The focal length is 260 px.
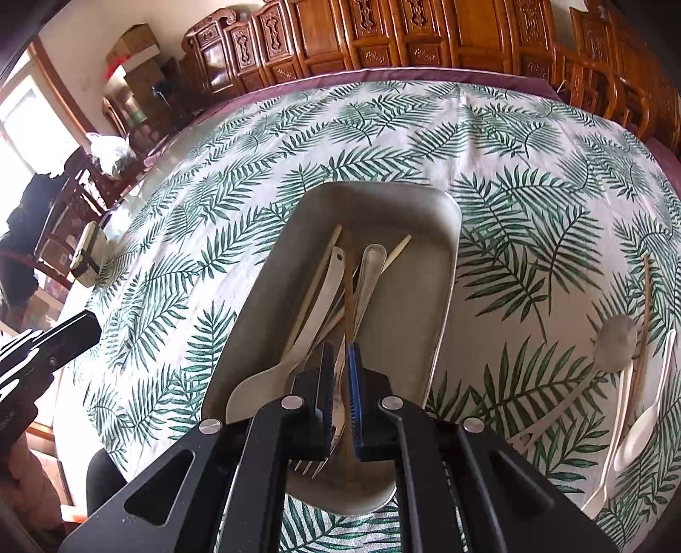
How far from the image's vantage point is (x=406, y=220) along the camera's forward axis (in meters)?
0.205

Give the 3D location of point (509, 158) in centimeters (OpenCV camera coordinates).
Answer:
(20.7, -15.7, 24.1)

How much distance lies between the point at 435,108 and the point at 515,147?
156mm

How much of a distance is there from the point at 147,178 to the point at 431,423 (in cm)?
84.7

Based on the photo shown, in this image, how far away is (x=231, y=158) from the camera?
410 mm

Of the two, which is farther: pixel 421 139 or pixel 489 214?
pixel 421 139

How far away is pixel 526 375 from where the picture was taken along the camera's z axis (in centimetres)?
14.1

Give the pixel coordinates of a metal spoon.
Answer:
[615,345]

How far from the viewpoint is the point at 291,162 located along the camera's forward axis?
335mm

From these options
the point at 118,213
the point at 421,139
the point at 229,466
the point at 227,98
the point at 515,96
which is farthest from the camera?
the point at 227,98

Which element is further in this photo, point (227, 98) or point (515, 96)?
point (227, 98)

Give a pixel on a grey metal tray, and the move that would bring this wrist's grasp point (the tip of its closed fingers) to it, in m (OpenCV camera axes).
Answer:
[443, 238], offset (0.083, -0.076, 0.068)

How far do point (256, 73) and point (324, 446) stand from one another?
162.5cm

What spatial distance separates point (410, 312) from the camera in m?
0.188

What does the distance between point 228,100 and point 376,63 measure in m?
0.926

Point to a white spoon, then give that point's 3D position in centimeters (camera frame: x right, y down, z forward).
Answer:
[273,374], at (-4.6, 6.1, 17.1)

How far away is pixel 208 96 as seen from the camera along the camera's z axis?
1.221m

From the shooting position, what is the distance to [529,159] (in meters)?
0.233

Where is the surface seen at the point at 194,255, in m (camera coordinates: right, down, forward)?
(-0.183, -0.041, 0.296)

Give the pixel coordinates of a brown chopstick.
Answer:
[646, 307]

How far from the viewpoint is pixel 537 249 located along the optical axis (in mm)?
182
